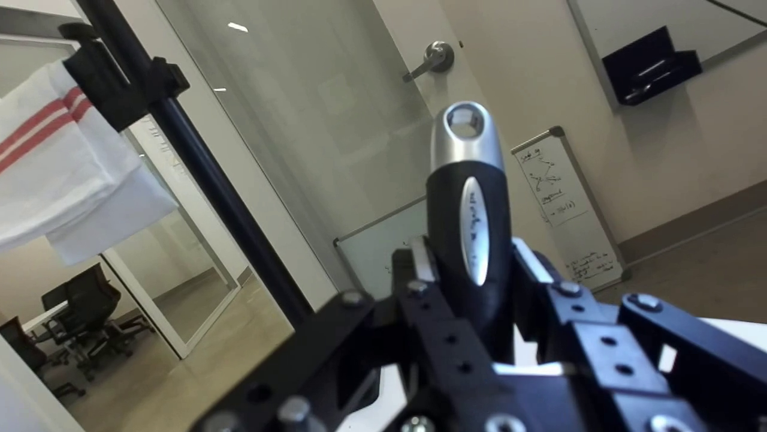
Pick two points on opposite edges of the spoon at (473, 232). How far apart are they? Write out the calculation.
Actual size ≈ 2.8 cm
Edge pixels: (428, 234), (510, 231)
Size in the image = √((510 − 428)² + (234 − 231)²) = 82 px
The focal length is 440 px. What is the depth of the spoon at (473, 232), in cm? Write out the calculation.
Distance = focal length × actual size / size in the image = 440 × 2.8 / 82 = 15.0 cm
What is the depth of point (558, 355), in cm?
11.3
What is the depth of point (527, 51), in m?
1.520
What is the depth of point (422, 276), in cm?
13.6
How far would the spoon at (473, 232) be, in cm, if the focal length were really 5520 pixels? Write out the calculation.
Distance = focal length × actual size / size in the image = 5520 × 2.8 / 82 = 188.5 cm
